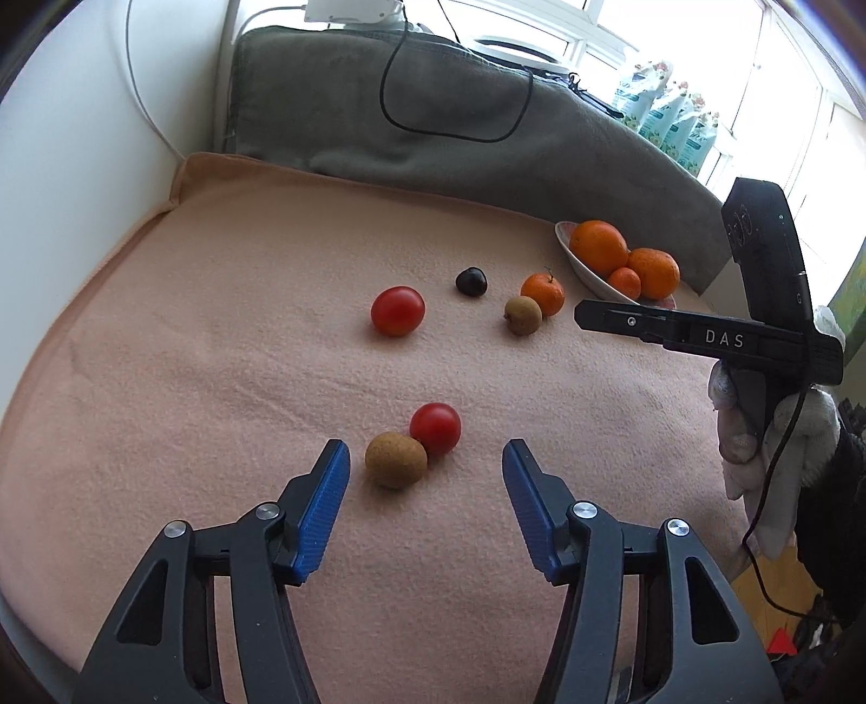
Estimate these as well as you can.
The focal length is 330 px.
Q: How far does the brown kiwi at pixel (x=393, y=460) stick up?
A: 20 millimeters.
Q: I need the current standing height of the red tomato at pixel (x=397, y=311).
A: 20 millimeters.
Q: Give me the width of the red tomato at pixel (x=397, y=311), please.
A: 33 millimeters.
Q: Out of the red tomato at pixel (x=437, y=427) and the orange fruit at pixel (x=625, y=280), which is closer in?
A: The red tomato.
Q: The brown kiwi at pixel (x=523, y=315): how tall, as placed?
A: 20 millimeters.
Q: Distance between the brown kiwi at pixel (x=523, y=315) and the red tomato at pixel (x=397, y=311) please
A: 92 millimeters.
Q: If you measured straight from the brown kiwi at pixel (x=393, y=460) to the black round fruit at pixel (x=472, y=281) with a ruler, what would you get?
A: 164 millimeters.
